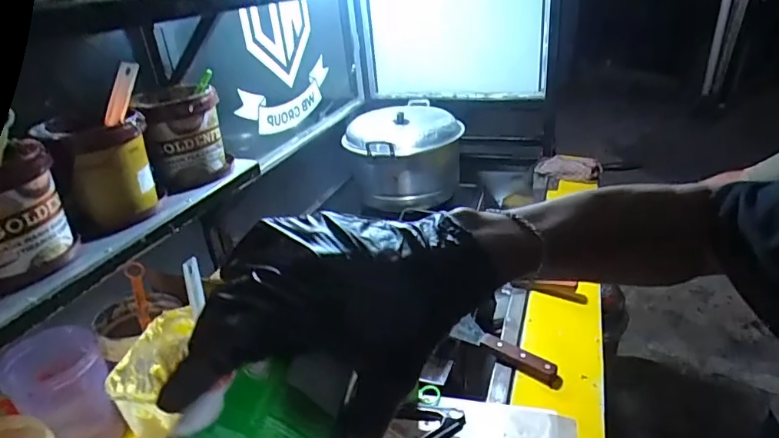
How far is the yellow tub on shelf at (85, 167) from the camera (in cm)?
65.9
